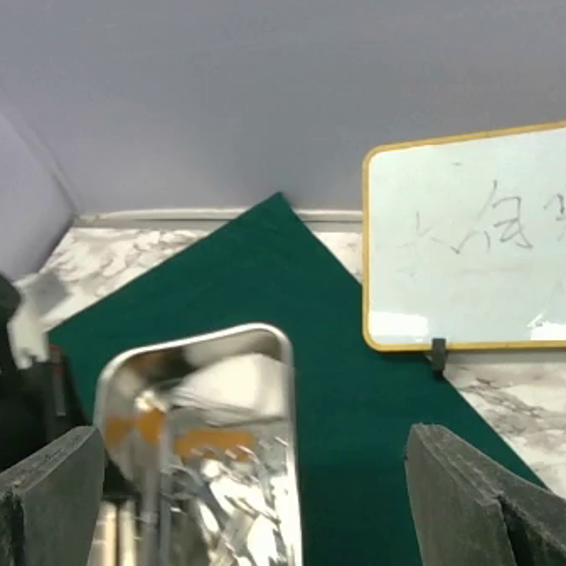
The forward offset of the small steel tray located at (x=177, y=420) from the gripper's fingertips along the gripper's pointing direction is 15.2 centimetres.
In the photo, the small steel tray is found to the left of the gripper.
